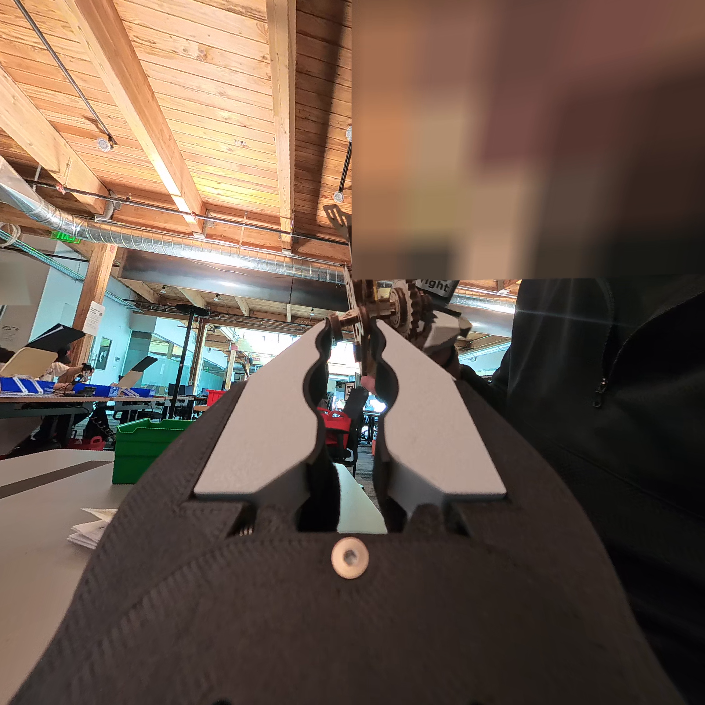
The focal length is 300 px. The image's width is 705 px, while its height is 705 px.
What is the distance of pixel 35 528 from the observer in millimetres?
351

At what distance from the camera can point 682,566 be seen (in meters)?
0.165

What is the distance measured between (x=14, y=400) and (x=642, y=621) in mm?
2704

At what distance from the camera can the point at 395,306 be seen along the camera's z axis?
15.2 centimetres

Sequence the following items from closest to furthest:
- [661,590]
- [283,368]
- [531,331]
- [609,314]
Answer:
[283,368] → [661,590] → [609,314] → [531,331]

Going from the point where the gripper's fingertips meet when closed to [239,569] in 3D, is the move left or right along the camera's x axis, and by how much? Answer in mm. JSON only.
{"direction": "left", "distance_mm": 18}

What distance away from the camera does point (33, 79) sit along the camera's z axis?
2626mm

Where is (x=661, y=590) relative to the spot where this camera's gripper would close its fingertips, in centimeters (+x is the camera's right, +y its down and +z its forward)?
(17.8, 15.3, 1.9)

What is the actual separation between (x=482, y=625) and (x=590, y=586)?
0.073ft

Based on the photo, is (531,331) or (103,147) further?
(103,147)

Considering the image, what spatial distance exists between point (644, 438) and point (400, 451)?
9.25 inches

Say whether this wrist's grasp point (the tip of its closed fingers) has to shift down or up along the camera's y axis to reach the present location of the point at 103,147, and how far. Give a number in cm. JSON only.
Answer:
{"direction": "up", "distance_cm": 208.1}

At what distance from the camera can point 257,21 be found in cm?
208.1

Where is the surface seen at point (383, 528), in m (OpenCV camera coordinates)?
(0.046, 0.266, 0.448)

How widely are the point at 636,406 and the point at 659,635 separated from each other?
133 millimetres

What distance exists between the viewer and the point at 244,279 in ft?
15.111

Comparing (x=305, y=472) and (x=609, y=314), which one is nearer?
(x=305, y=472)

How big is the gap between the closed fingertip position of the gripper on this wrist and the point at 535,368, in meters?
0.256

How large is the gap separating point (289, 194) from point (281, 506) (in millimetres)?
3720

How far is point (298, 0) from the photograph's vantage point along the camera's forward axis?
1957 mm

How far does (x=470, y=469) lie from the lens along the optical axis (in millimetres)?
68

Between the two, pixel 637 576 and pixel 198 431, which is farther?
pixel 637 576

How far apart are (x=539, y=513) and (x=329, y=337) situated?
91mm

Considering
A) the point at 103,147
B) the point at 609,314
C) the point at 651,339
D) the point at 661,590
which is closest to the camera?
the point at 661,590

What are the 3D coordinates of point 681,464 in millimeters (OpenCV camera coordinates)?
(202, 69, 181)

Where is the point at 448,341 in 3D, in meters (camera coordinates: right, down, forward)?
(0.071, -0.008, 0.220)

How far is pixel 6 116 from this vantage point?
103.65 inches
